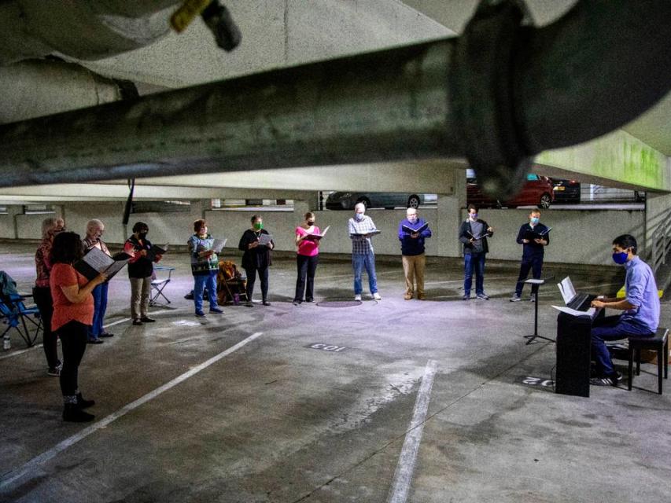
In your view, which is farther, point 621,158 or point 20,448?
point 621,158

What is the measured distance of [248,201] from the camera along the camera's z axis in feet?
115

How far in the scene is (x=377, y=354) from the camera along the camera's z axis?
24.3 feet

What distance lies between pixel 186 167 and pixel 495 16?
1.35 meters

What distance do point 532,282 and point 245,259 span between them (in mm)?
5567

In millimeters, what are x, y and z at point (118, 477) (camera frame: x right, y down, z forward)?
(-1603, 1671, 4146)

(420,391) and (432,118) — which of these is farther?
(420,391)

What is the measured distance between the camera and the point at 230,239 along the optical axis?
82.4ft

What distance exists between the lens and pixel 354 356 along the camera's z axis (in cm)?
731

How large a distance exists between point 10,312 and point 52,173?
21.2 feet

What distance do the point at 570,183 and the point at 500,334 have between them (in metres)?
16.7

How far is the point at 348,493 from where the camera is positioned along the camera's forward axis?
3.81m

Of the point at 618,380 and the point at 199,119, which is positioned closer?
the point at 199,119

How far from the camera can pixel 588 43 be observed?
50.3 inches

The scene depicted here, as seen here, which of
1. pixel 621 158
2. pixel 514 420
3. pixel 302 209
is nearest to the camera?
pixel 514 420

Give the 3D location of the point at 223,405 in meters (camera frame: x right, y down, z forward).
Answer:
(-1.13, 1.54, 5.61)

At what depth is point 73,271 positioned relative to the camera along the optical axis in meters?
5.16

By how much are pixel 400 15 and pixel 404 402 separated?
3.60 metres

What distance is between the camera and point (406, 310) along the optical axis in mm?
10426

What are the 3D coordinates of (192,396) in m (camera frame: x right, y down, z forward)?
(-1.51, 1.53, 5.90)

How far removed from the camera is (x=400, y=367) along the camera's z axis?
676cm

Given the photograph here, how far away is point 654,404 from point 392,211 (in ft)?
51.5

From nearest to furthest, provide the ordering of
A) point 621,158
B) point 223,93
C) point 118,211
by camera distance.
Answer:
point 223,93 → point 621,158 → point 118,211
